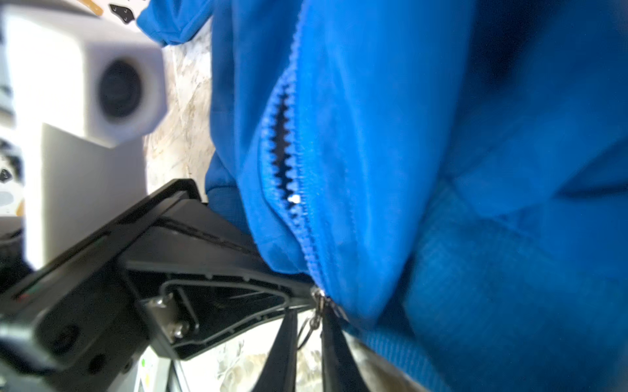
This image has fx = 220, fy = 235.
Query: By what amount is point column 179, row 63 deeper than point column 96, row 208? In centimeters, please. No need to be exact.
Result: Point column 179, row 63 is farther from the camera than point column 96, row 208 by 24 cm.
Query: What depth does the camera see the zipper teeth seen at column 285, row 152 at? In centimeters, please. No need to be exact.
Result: In camera coordinates, the zipper teeth seen at column 285, row 152 has a depth of 7 cm.
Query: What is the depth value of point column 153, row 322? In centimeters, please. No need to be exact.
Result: The estimated depth of point column 153, row 322 from the camera is 10 cm.
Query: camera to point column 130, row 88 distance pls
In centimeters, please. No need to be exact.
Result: The distance from the camera to point column 130, row 88 comes out to 8 cm.
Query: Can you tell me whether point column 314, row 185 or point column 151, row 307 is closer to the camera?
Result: Of the two, point column 314, row 185 and point column 151, row 307, the one nearest the camera is point column 314, row 185.
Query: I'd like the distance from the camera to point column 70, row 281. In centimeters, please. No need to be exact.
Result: Point column 70, row 281 sits 7 cm from the camera.
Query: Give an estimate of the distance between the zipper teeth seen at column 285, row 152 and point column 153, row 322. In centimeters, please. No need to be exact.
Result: A string stretched from the zipper teeth seen at column 285, row 152 to point column 153, row 322 would measure 9 cm.
